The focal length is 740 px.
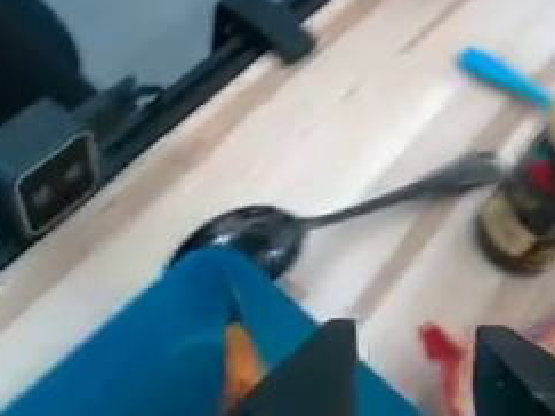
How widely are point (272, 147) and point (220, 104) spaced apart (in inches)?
1.55

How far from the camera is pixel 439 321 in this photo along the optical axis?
36.7cm

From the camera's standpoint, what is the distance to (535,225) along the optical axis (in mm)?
351

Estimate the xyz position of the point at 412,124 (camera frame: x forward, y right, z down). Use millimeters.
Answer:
(431, 80, -49)

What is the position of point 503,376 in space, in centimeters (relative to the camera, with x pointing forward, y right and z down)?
(8.4, 2.7, 2.0)

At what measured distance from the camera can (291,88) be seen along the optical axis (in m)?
0.431

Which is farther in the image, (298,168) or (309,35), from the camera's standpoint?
(309,35)

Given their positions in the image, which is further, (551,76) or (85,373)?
(551,76)

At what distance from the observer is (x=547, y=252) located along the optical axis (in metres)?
0.366

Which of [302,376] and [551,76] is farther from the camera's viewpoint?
[551,76]

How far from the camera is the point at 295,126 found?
16.40 inches

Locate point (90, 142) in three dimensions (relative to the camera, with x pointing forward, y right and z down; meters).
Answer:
(0.340, -0.082, -0.029)

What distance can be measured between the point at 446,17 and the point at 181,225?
9.26 inches

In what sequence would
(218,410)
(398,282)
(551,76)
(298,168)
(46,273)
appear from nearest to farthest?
1. (218,410)
2. (46,273)
3. (398,282)
4. (298,168)
5. (551,76)

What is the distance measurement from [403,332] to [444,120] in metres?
0.142

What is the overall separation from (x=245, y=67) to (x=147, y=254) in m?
0.133

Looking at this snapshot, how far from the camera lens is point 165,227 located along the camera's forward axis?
1.220 ft

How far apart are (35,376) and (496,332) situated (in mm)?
270

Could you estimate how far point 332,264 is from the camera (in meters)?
0.376

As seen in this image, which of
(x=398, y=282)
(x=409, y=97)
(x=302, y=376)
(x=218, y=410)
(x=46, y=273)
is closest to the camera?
(x=302, y=376)

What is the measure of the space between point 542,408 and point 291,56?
378mm

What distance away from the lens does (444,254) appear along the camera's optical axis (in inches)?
15.26

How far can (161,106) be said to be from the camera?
0.409 metres
